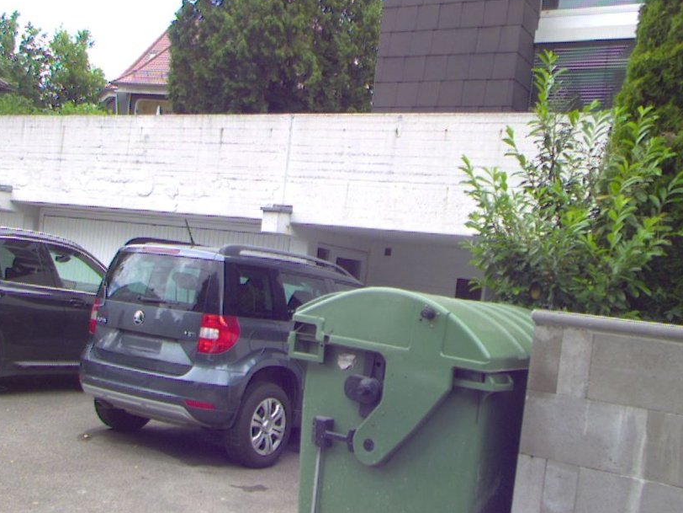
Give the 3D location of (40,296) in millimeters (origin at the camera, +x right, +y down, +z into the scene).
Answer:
(-3076, 395, 8428)

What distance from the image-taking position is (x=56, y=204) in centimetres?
1265

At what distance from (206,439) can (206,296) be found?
6.06 ft

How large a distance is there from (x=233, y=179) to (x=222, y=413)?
540cm

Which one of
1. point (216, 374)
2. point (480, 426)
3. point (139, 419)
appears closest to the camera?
point (480, 426)

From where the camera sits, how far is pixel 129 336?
6400 mm

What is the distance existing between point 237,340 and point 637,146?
10.0 ft

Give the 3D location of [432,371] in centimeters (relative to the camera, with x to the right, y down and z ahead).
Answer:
(37, 46, 340)

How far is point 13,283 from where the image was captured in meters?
8.19

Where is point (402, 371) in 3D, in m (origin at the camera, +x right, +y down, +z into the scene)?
(0.25, 0.46, 3.46)

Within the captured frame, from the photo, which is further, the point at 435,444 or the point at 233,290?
the point at 233,290

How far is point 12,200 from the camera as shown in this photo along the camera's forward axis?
13201mm

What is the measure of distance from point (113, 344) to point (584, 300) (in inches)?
147

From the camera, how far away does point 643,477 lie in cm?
308

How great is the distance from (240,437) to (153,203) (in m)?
6.18

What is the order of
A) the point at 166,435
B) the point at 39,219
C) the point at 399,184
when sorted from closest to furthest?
the point at 166,435 → the point at 399,184 → the point at 39,219

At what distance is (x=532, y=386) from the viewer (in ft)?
10.8

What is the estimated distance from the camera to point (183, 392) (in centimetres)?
608

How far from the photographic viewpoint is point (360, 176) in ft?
33.0

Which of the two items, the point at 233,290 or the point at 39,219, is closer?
the point at 233,290

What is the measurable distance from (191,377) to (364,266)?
254 inches

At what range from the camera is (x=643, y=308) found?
5.35m

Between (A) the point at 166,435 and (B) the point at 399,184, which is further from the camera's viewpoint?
(B) the point at 399,184
